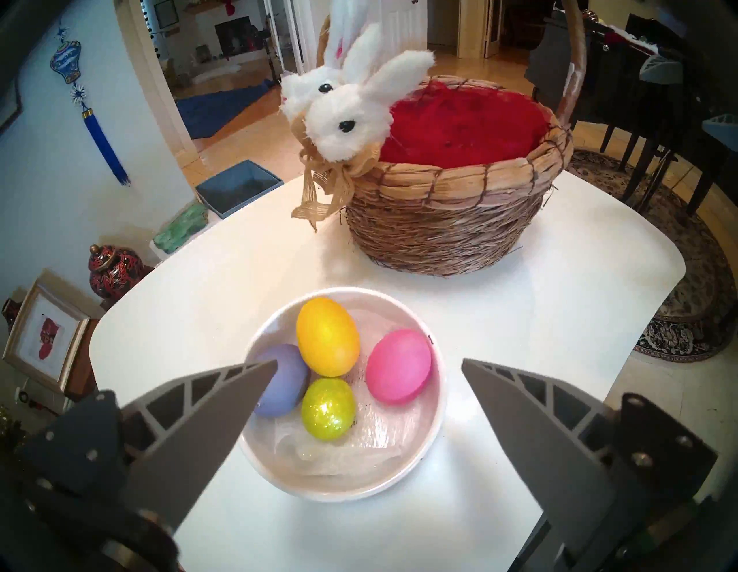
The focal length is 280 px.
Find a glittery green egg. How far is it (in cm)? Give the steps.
Position in the image: (328, 416)
Edges: (327, 441), (329, 378)
Size in pixels = sqrt((329 - 327)^2 + (441 - 378)^2) = 63 px
Actual size: about 3.7 cm
Depth = focal length * actual size / size in pixels = 280 * 3.7 / 63 = 16.4 cm
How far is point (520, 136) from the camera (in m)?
0.221
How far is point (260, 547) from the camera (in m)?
0.155
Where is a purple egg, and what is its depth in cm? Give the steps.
Position in the image: (285, 379)
Edges: (281, 344), (281, 416)
Size in pixels = 416 - 344 = 72 px
Actual size: about 4.6 cm
Depth = focal length * actual size / size in pixels = 280 * 4.6 / 72 = 17.9 cm
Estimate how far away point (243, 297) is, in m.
0.285
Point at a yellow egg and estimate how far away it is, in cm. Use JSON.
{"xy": [328, 336], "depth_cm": 17.5}
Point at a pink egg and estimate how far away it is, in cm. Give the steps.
Position in the image: (399, 365)
Edges: (376, 399), (423, 333)
Size in pixels = sqrt((423 - 376)^2 + (399 - 333)^2) = 81 px
Actual size: about 5.2 cm
Depth = focal length * actual size / size in pixels = 280 * 5.2 / 81 = 18.0 cm
